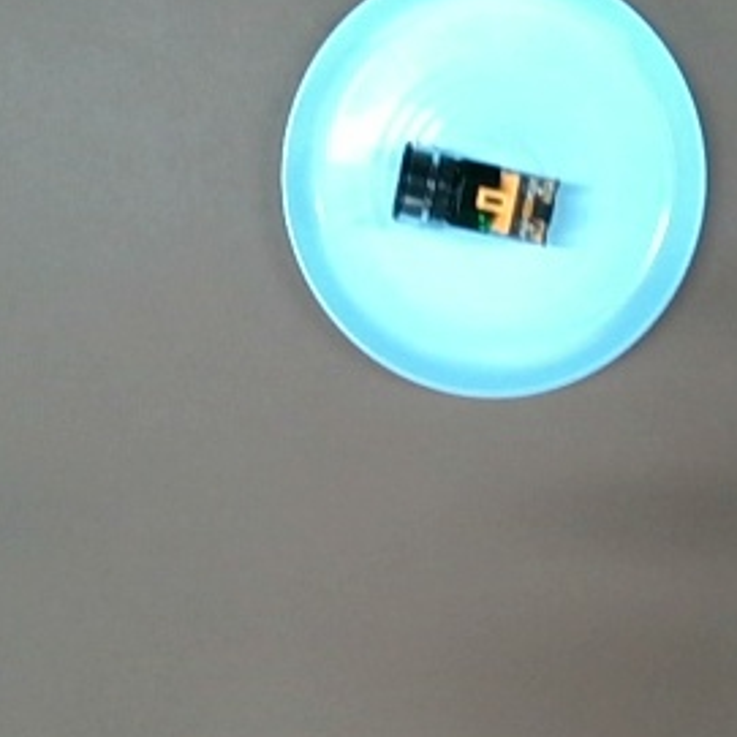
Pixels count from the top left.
Input: If I'm looking through this camera, how far away is the plate, in metres? No need to be exact.
Output: about 0.49 m
Input: how wide is the plate, more than 0.11 m? Reply YES or NO.
Output: YES
